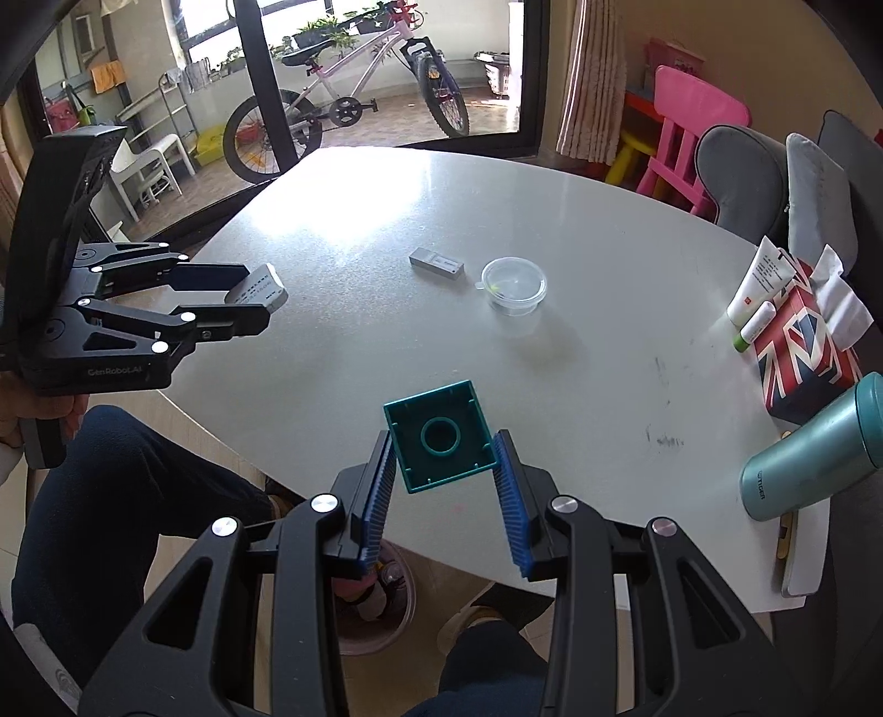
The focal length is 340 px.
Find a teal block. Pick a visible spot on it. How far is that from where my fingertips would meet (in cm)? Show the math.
Where the fingertips would meet: at (445, 451), depth ≈ 12.9 cm
Teal block: at (440, 432), depth ≈ 11.3 cm
Forward = object depth - fingertip depth = 11.3 - 12.9 = -1.6 cm
Right of the fingertips ≈ -0.2 cm
Down from the fingertips ≈ -1.1 cm
Straight-line distance = √(forward² + right² + down²) = √((-1.6)² + (-0.2)² + (-1.1)²) = 2.0 cm
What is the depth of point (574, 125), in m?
1.028
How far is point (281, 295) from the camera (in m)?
0.172
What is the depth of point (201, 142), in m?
1.849
